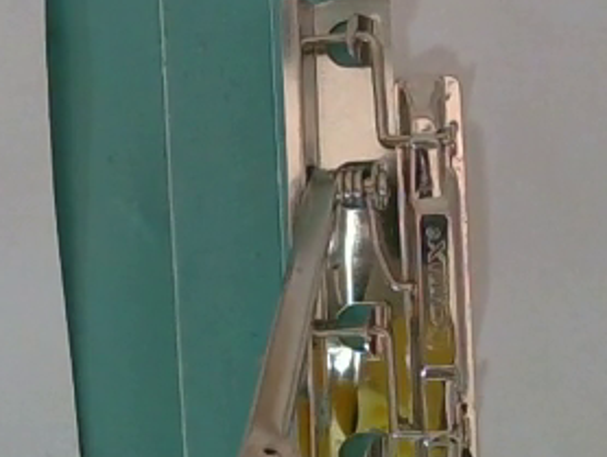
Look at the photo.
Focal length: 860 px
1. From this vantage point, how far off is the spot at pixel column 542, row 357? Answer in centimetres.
14.7
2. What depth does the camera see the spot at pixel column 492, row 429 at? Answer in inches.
5.8
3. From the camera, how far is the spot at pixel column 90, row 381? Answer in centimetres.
15.6
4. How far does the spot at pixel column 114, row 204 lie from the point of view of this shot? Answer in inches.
6.1
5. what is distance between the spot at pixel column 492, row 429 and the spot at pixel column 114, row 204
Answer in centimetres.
7.7
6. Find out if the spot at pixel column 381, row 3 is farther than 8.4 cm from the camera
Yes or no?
yes
